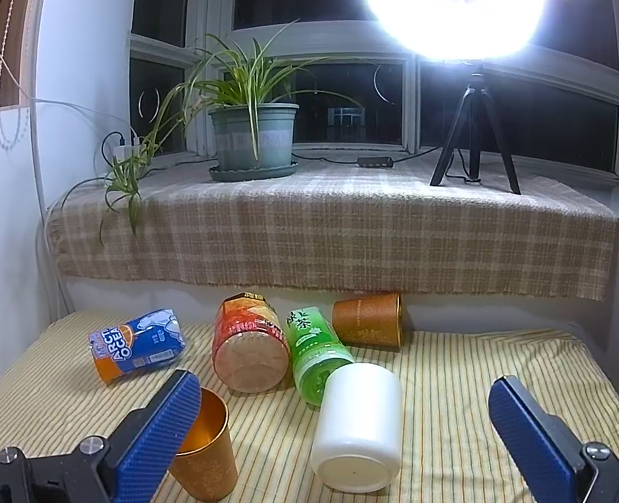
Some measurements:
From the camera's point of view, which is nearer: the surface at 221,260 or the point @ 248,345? The point @ 248,345 sits closer.
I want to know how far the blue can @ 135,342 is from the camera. I'd say 37.6 cm.
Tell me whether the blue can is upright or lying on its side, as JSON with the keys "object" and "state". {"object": "blue can", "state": "lying on its side"}
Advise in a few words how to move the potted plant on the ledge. Hold the pot, not the leaves.
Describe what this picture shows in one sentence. Two gripper jaws reach over a striped cloth scattered with cups, a can, a bottle and other containers, below a window ledge holding a potted plant and a bright lamp on a tripod.
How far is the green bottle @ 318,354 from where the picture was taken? Roughly 32.7 cm.
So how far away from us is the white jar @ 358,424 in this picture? Approximately 23.4 cm.
